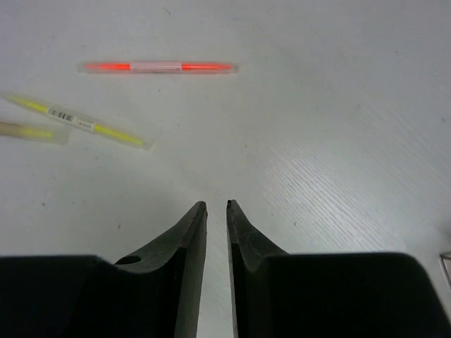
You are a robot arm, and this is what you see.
With y measured upward from the image's bottom edge, is the y of the orange pen near (158, 67) less than the y of the yellow pens near (28, 132)?
(A) no
(B) yes
Answer: A
Suppose someone exchanges the positions of the yellow pens near (28, 132) and the orange pen near (158, 67); where would the yellow pens near (28, 132) sit relative to the orange pen near (158, 67) in the photo, right or left?
(A) left
(B) right
Answer: B
From the camera's view, which side of the gripper, right or left, is the same side the yellow pens near (28, 132) is on?
(A) right
(B) left
Answer: B
